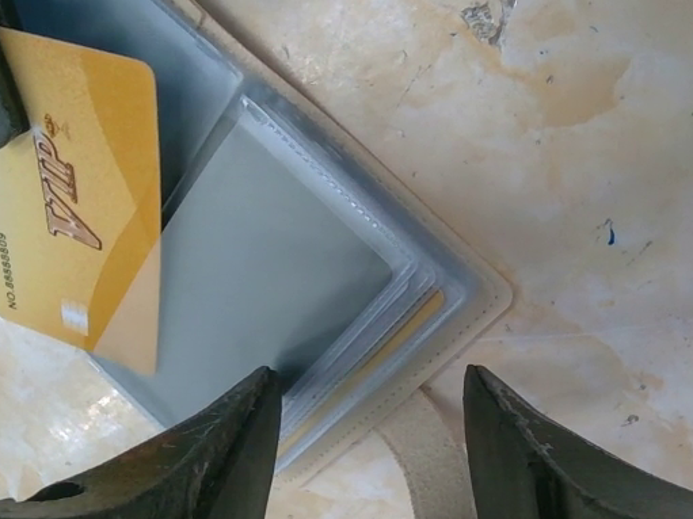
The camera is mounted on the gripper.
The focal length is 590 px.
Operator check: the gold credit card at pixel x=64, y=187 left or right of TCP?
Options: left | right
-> left
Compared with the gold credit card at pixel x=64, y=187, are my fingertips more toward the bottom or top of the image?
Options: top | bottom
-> bottom
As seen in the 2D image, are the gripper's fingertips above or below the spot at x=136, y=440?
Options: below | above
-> above
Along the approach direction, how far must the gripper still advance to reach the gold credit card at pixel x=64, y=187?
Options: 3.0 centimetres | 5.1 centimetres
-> 3.0 centimetres
